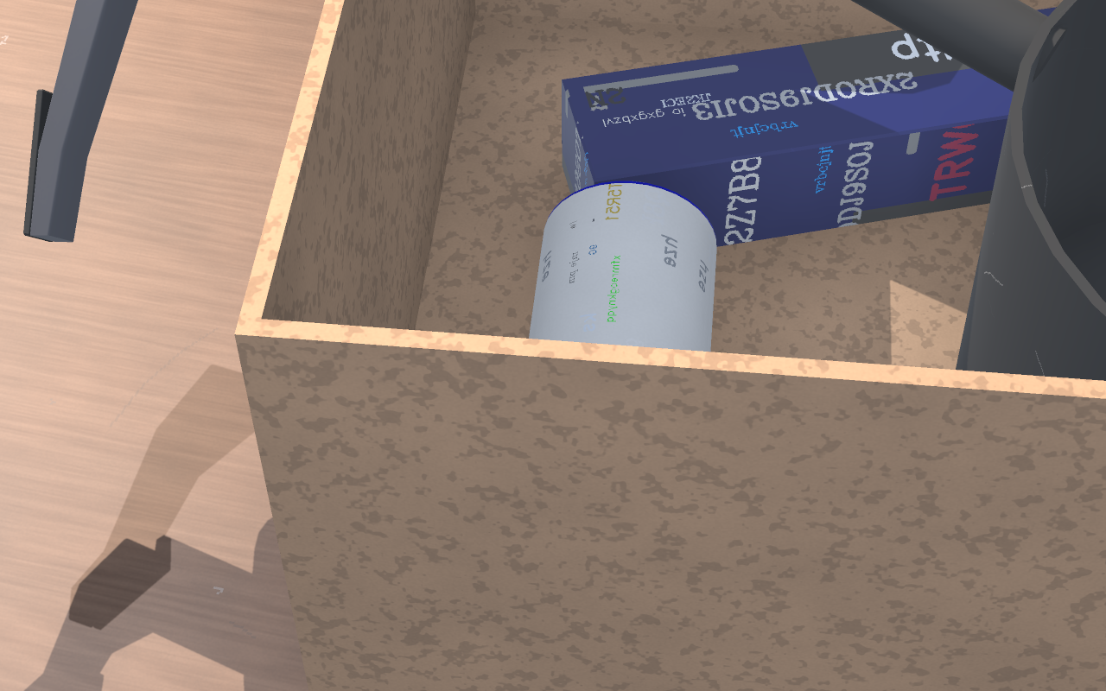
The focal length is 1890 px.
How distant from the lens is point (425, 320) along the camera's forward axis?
1.954 ft

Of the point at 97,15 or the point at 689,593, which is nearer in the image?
the point at 689,593

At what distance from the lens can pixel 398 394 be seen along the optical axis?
38.3 cm

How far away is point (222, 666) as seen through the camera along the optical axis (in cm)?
52.0

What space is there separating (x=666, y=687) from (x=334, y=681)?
0.084 metres

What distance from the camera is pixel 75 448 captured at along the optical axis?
0.568 meters

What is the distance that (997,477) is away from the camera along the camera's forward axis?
1.261 ft

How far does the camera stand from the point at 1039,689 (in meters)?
0.446

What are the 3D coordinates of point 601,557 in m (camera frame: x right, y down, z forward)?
(0.011, 0.047, 0.421)

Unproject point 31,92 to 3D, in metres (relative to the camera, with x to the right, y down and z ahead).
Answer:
(-0.184, -0.089, 0.668)

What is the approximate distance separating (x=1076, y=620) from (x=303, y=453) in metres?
0.175

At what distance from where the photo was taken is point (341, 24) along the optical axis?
437mm

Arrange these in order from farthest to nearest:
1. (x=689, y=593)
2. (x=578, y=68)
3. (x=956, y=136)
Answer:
1. (x=578, y=68)
2. (x=956, y=136)
3. (x=689, y=593)

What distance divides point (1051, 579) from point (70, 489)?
0.291m

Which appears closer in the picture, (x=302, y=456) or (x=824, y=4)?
(x=302, y=456)

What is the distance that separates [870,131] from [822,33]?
0.100m

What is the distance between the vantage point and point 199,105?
2.176ft
